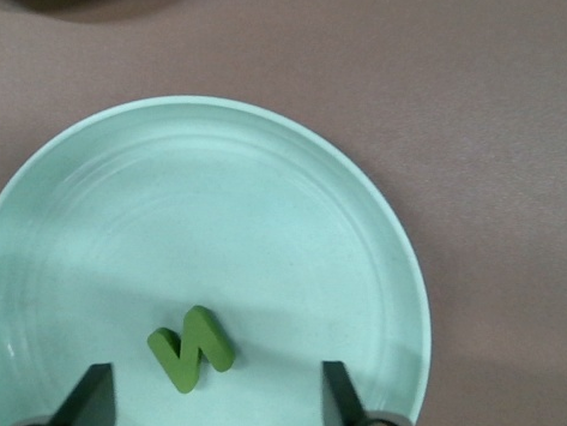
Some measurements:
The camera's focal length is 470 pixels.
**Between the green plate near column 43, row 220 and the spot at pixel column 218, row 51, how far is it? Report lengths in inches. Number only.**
4.3

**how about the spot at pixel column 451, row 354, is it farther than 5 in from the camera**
yes

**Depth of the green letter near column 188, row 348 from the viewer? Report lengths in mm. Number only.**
205

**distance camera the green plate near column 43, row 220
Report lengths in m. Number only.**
0.201

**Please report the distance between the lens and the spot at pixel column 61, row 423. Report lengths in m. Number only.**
0.114

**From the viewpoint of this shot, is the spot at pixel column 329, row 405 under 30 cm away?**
yes

